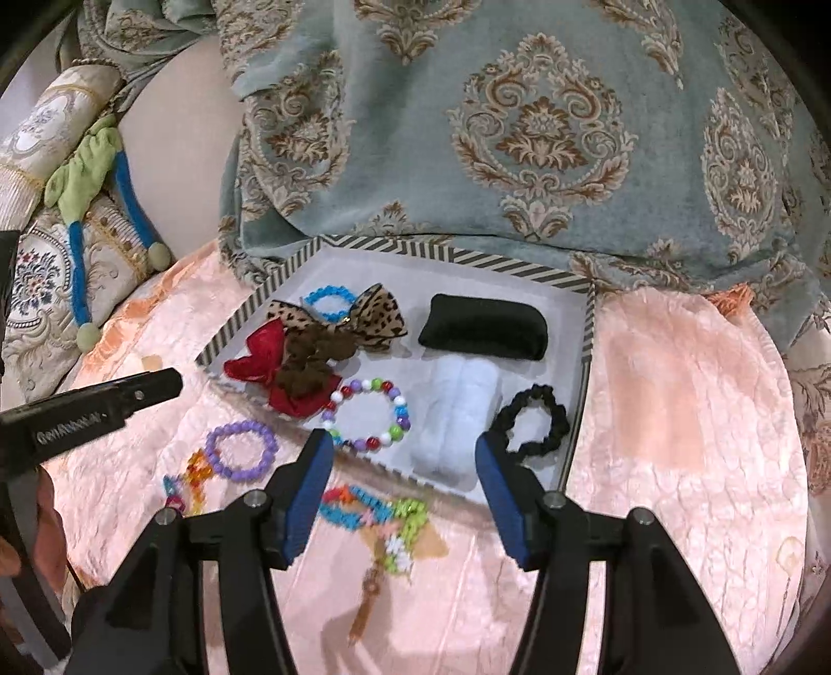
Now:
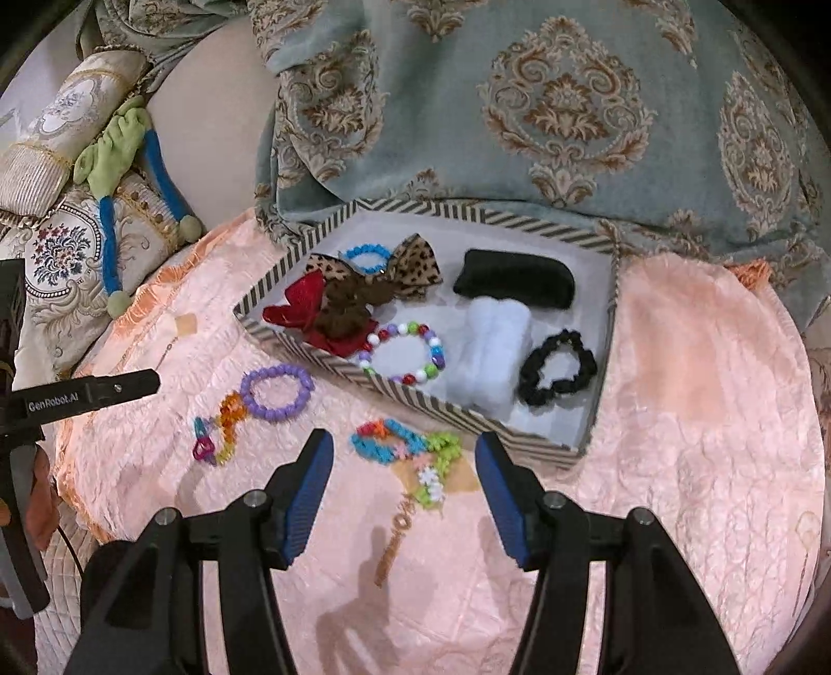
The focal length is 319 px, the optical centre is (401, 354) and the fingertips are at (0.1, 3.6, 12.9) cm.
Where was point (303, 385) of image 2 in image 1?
[267, 446]
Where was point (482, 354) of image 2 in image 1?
[447, 421]
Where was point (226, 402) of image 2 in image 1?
[193, 460]
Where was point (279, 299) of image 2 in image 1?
[241, 348]
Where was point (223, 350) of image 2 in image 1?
[188, 401]
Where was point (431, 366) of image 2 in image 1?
[396, 428]
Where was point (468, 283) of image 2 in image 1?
[434, 335]
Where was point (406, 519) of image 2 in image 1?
[376, 585]
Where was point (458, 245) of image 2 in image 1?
[425, 288]
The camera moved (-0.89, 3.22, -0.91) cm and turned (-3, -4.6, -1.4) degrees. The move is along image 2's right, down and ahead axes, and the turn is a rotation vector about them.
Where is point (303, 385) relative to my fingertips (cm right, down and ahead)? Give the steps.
Match in image 1: (267, 446)
Lens distortion: too large to triangulate
Depth by eye ~ 24.3 cm
Right of the camera ~ -7.8 cm
Down from the camera ~ 2.5 cm
Offset = (right, down, depth) - fingertips = (-7.8, 2.5, 24.3) - (0.1, 3.6, 12.9) = (-7.9, -1.1, 11.4) cm
If I closed now, would that point be between the fingertips? no
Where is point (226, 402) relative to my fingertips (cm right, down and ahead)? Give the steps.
Match in image 1: (193, 460)
Lens distortion: too large to triangulate
Depth by eye ~ 24.2 cm
Right of the camera ~ -15.0 cm
Down from the camera ~ 4.1 cm
Offset = (right, down, depth) - fingertips = (-15.0, 4.1, 24.2) - (0.1, 3.6, 12.9) = (-15.1, 0.5, 11.3) cm
If I closed now, would that point be between the fingertips? no
